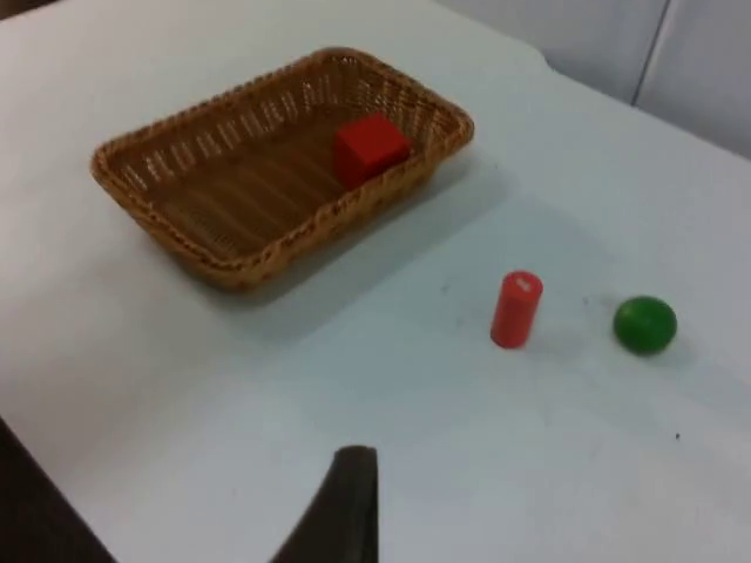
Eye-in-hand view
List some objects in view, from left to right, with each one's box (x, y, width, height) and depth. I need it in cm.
- brown wicker basket: [92, 48, 382, 242], 63.9 cm
- red cube: [333, 114, 78, 76], 59.8 cm
- red cylinder: [490, 271, 53, 77], 49.9 cm
- green ball: [614, 296, 63, 59], 51.9 cm

